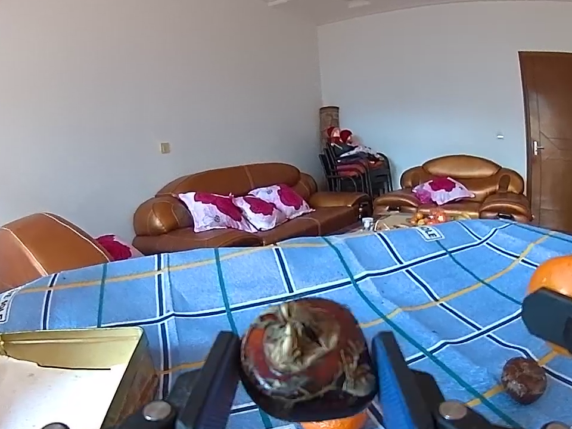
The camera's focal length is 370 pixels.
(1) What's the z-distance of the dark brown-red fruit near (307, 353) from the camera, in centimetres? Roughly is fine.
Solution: 10
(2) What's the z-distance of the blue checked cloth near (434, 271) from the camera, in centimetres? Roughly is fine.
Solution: 45
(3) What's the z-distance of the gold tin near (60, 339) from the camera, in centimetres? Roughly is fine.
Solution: 29
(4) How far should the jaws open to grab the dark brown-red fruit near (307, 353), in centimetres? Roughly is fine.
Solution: 4
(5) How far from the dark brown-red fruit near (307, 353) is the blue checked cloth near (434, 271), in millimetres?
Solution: 392
